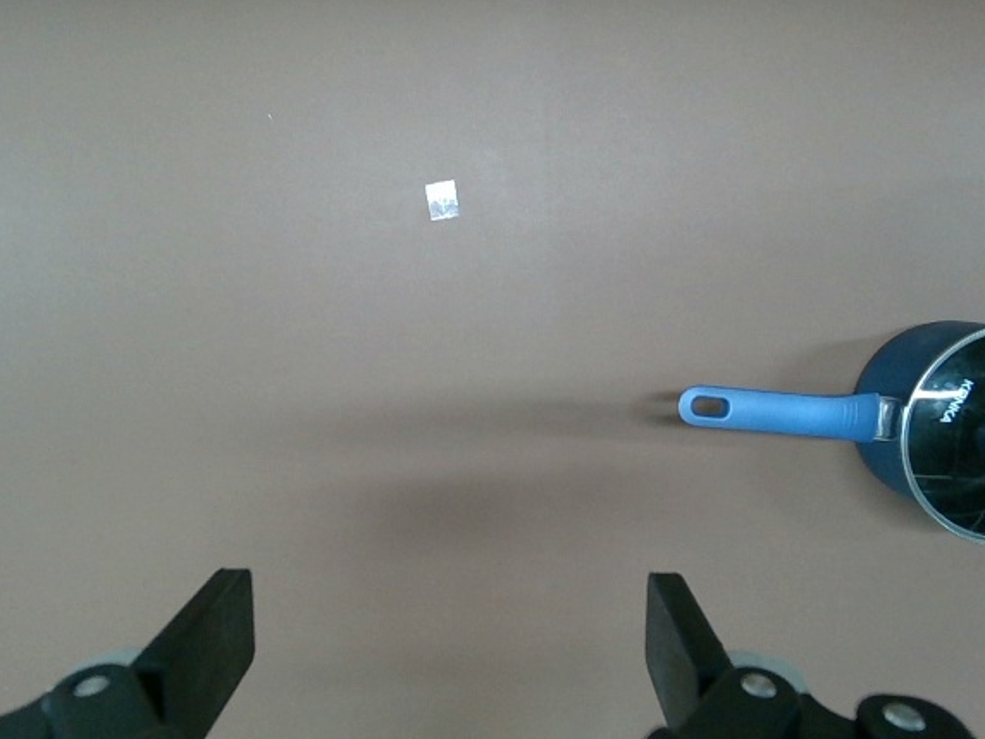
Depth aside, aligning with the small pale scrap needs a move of 0.034m to the left and 0.142m up.
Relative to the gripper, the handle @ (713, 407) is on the right.
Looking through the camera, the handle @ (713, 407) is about 0.495m away.
